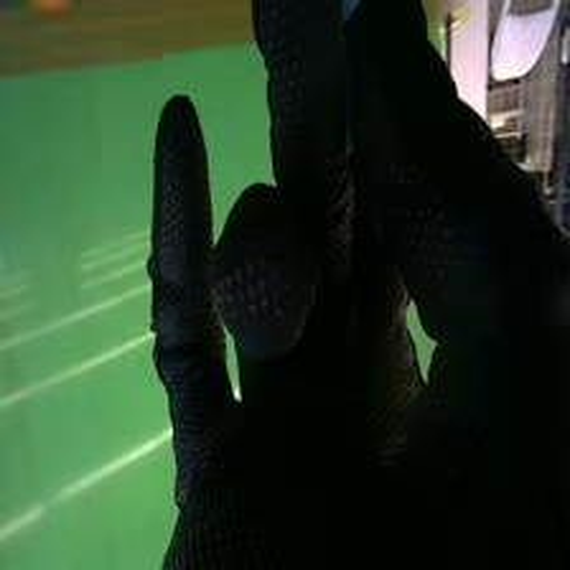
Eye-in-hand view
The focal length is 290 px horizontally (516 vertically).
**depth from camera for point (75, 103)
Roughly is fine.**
60 cm

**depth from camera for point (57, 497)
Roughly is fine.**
69 cm

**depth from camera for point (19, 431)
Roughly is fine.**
64 cm

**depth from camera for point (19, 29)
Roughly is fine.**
22 cm

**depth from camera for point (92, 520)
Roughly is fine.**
72 cm

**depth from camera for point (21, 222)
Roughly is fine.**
59 cm

